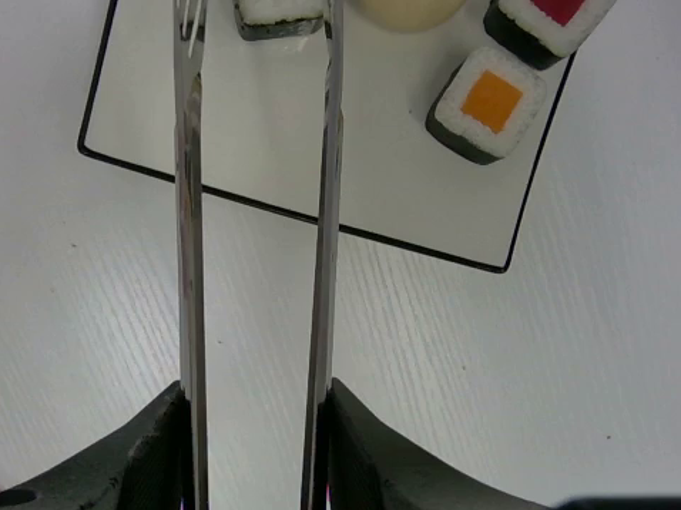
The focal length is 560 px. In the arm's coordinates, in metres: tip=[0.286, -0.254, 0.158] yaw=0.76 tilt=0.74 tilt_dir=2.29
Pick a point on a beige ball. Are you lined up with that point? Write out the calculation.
Beige ball: pixel (406, 4)
Going straight down, the gripper lands at: (245, 317)
Error right in the picture ≈ 0.071 m
Error up in the picture ≈ 0.142 m
Picture right, in the arm's axes = (cos(yaw), sin(yaw)) = (cos(0.76), sin(0.76)) = (0.725, 0.689)
Picture up, in the arm's axes = (-sin(yaw), cos(yaw)) = (-0.689, 0.725)
Move = error right × picture right + error up × picture up = 0.071 × (0.725, 0.689) + 0.142 × (-0.689, 0.725) = (-0.046, 0.152) m
New position = tip + move = (0.286, -0.254) + (-0.046, 0.152) = (0.240, -0.102) m
Length of the move = √((-0.046)² + 0.152²) = 0.159 m
Lined up (within 0.02 m)? 0.159 ≥ 0.02, so no
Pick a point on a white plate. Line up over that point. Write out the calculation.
White plate: pixel (412, 194)
Going straight down, the gripper lands at: (245, 317)
Error right in the picture ≈ 0.084 m
Error up in the picture ≈ 0.062 m
Picture right, in the arm's axes = (cos(yaw), sin(yaw)) = (cos(0.76), sin(0.76)) = (0.725, 0.689)
Picture up, in the arm's axes = (-sin(yaw), cos(yaw)) = (-0.689, 0.725)
Move = error right × picture right + error up × picture up = 0.084 × (0.725, 0.689) + 0.062 × (-0.689, 0.725) = (0.018, 0.103) m
New position = tip + move = (0.286, -0.254) + (0.018, 0.103) = (0.304, -0.151) m
Length of the move = √(0.018² + 0.103²) = 0.105 m
Lined up already (within 0.02 m)? 0.105 ≥ 0.02, so no
